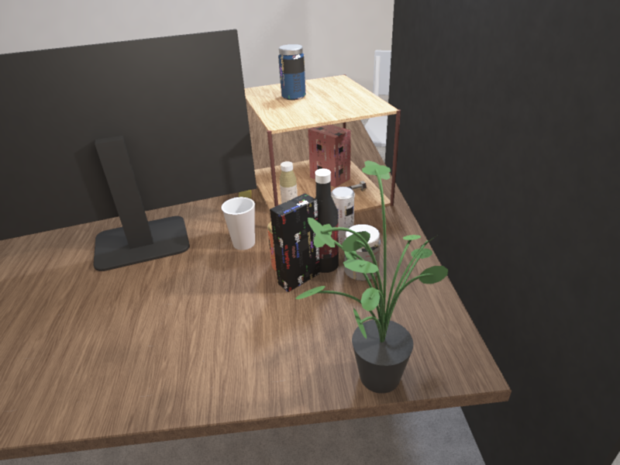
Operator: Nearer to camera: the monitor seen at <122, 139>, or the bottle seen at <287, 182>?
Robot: In the depth comparison of the monitor seen at <122, 139> and the bottle seen at <287, 182>, the closer one is the monitor.
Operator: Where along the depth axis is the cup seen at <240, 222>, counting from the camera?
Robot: The distance from the camera to the cup seen at <240, 222> is 1011 millimetres.
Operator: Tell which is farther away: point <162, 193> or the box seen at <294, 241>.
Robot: Of the pair point <162, 193> and the box seen at <294, 241>, the one farther out is point <162, 193>.
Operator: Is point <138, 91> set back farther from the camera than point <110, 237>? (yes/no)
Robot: No
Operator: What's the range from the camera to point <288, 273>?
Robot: The distance between the camera and point <288, 273> comes out to 909 millimetres.
